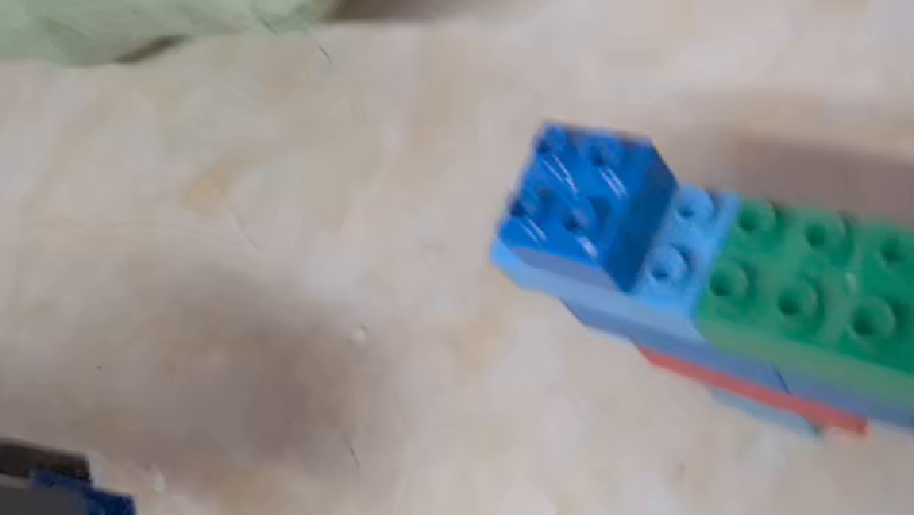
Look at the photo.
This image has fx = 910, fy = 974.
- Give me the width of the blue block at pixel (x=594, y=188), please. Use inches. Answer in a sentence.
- In reality, the blue block at pixel (x=594, y=188) is 1.4 in wide.
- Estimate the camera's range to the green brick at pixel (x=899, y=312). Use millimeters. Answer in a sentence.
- Seen from the camera, the green brick at pixel (x=899, y=312) lies at a depth of 191 mm.
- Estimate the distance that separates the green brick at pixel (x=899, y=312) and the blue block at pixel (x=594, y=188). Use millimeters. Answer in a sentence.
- In the real scene, the green brick at pixel (x=899, y=312) and the blue block at pixel (x=594, y=188) are separated by 72 mm, point to point.
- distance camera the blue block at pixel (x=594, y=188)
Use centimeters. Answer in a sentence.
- The camera is separated from the blue block at pixel (x=594, y=188) by 22.2 cm.
